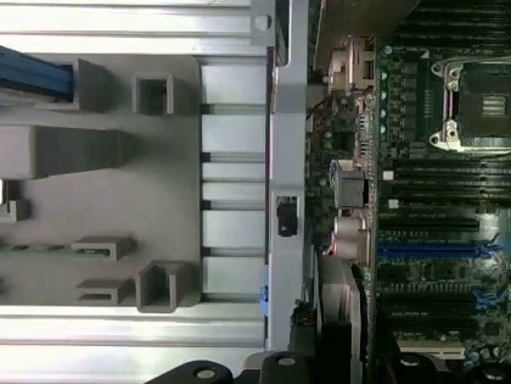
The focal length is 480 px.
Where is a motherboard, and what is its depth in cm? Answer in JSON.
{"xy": [487, 140], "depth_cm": 37.9}
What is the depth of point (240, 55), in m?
0.392
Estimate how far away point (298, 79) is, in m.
0.242
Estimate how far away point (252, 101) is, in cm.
39.4
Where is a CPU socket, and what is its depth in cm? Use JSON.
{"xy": [493, 98], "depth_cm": 37.6}
